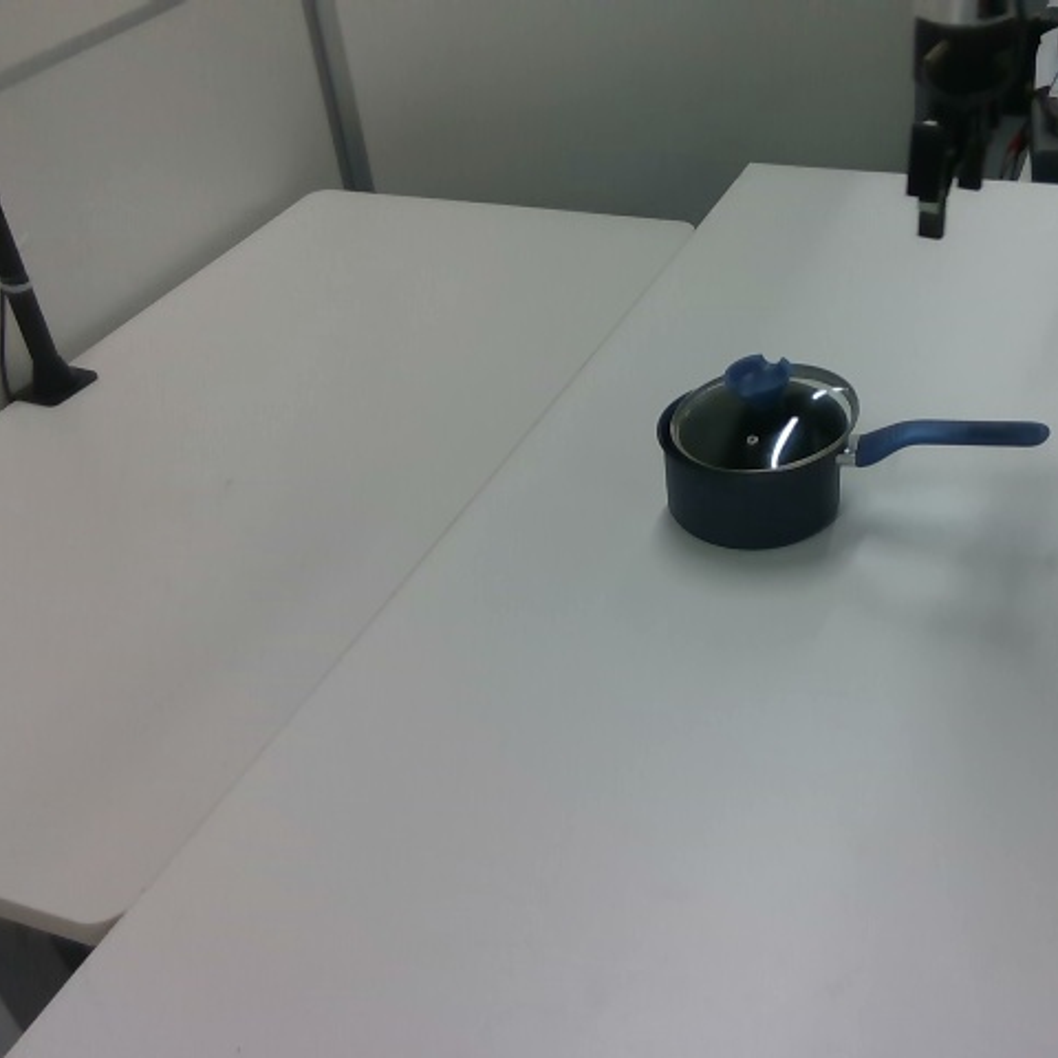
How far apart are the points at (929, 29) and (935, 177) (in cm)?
10.8
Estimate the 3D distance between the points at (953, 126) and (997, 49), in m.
0.063
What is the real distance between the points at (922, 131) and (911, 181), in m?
0.040
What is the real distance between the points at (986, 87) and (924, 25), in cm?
6.6
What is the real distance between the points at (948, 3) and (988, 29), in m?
0.054
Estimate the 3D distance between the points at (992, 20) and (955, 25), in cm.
2.9
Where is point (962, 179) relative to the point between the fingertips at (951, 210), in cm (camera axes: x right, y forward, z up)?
1.5, 2.6, 3.2
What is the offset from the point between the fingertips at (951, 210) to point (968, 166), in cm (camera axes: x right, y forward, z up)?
1.8, 1.5, 4.1
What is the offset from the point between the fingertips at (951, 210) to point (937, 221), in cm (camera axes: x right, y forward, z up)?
-2.0, -4.5, -1.9
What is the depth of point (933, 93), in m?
1.031
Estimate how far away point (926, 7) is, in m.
0.988
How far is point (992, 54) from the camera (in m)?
1.005
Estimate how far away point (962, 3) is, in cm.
97.2
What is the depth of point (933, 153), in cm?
102.3
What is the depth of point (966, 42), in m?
0.995
